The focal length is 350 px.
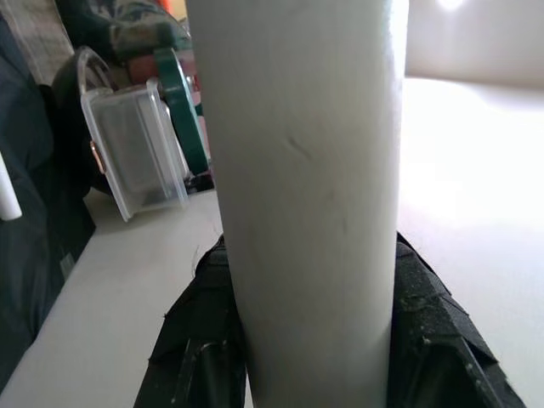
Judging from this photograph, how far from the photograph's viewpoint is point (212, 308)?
6.2cm

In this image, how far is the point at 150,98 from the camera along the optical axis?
70.9 centimetres

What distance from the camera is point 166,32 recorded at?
40.96 inches

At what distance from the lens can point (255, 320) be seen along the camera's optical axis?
0.06m

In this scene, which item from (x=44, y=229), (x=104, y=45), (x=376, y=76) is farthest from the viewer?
(x=104, y=45)

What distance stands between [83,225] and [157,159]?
0.22 metres

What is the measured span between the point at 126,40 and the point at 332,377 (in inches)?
46.29

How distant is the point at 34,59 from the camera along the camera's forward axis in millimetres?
944

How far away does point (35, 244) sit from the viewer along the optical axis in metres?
0.57

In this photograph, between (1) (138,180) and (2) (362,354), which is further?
(1) (138,180)

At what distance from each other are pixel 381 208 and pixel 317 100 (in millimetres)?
20

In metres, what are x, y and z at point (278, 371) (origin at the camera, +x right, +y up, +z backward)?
(0.001, -0.031, -0.063)

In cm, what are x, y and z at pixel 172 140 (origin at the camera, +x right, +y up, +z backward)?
(-22.0, 13.5, -77.2)

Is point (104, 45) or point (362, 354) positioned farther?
point (104, 45)

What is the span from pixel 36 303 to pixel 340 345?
635 mm

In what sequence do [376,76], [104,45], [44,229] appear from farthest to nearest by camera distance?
[104,45] → [44,229] → [376,76]

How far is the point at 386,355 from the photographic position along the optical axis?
6.3 cm

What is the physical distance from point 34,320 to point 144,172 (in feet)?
1.15

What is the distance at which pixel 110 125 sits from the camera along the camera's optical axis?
72.0cm

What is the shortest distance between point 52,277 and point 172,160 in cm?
32.0

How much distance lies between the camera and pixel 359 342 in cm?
5.9

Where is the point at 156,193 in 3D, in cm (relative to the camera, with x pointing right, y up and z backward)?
(-26.2, 1.7, -79.1)

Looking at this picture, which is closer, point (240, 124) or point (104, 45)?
point (240, 124)
